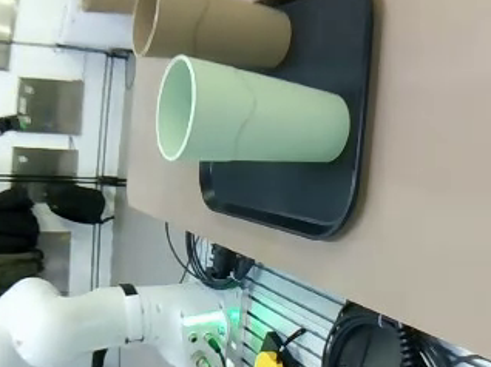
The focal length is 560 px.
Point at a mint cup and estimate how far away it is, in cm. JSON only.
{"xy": [218, 114], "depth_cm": 42.2}
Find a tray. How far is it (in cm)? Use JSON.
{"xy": [304, 199], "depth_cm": 56.4}
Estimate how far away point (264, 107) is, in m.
0.445
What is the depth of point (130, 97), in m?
4.100
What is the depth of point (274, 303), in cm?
89.4
